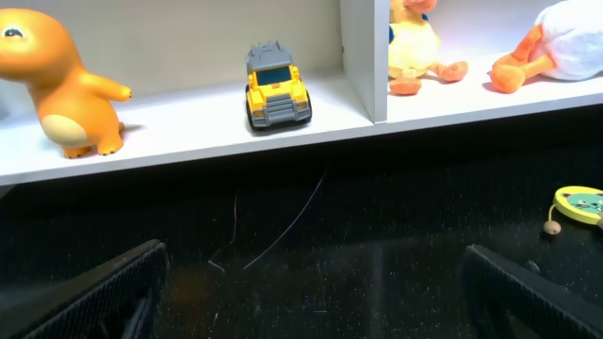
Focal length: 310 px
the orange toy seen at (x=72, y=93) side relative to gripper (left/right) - left
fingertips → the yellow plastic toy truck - 211 millimeters
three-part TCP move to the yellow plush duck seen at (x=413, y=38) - right by 114 millimeters, up by 54 millimeters and forward by 314 millimeters
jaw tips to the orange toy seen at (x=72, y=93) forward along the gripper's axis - 201 millimeters
